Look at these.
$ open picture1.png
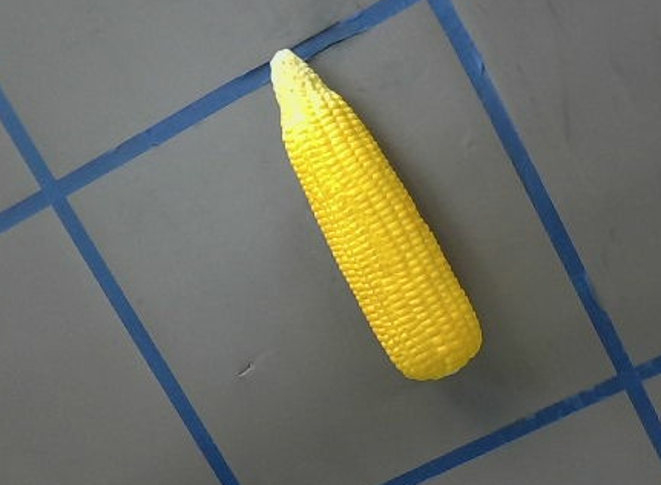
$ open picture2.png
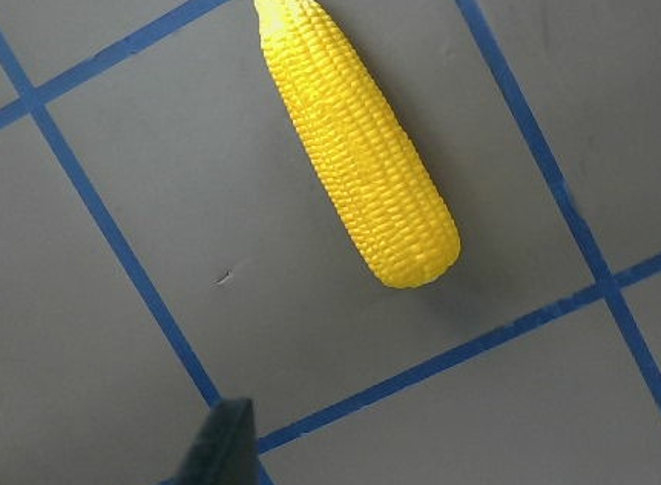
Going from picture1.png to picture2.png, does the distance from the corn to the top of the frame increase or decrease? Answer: decrease
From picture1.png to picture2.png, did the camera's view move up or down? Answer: down
